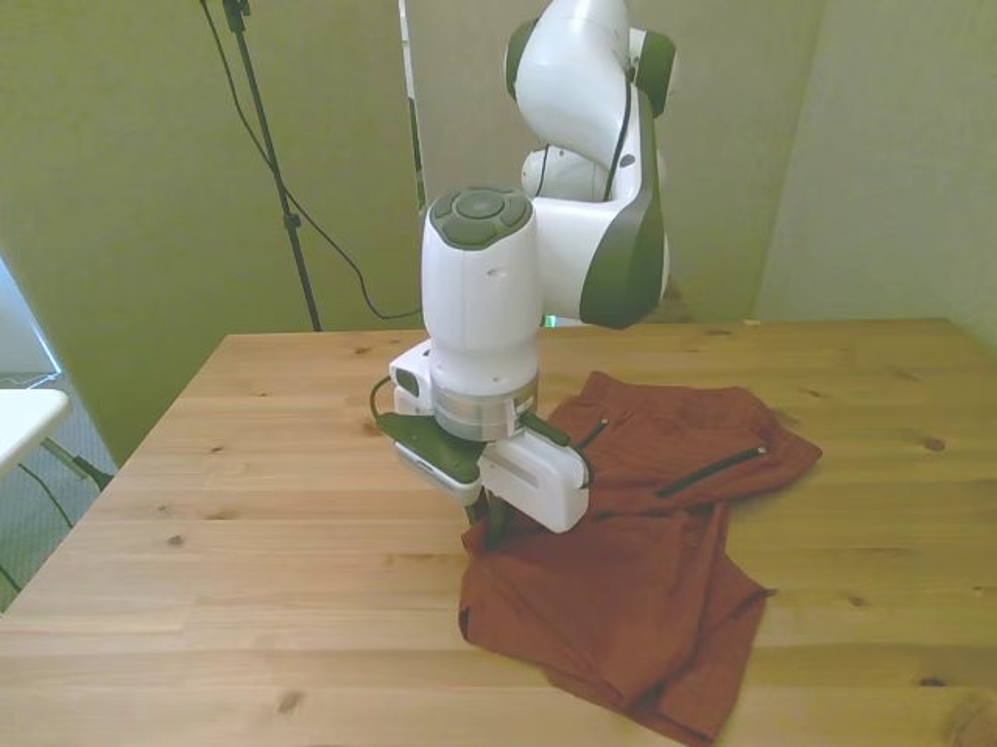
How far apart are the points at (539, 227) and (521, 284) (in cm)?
8.3
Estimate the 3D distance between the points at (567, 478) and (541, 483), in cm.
2.2
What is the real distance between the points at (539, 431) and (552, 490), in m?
0.047
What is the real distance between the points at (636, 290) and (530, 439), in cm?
14.1
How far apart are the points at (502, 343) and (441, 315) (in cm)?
4.6
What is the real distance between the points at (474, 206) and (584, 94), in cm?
23.2
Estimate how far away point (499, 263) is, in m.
0.395
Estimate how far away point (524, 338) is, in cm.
43.9
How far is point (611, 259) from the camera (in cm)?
45.8
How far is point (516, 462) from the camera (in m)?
0.500
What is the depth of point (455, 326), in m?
0.421
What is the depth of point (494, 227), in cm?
39.6
